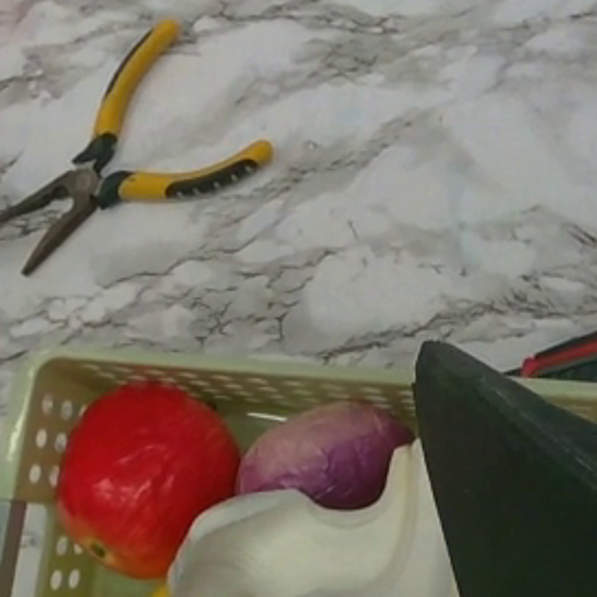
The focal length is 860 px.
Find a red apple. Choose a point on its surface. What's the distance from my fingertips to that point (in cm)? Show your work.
Where the fingertips would meet: at (158, 365), depth: about 14.9 cm
Red apple: at (151, 455), depth: about 34.0 cm
Forward = object depth - fingertip depth = 34.0 - 14.9 = 19.1 cm
Right of the fingertips: about -1.1 cm
Down from the fingertips: about 6.1 cm
Total distance = sqrt(forward^2 + right^2 + down^2) = sqrt(19.1^2 + (-1.1)^2 + 6.1^2) = 20.1 cm
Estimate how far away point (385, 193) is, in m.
0.422
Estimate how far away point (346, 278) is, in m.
0.416
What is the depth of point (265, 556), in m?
0.283
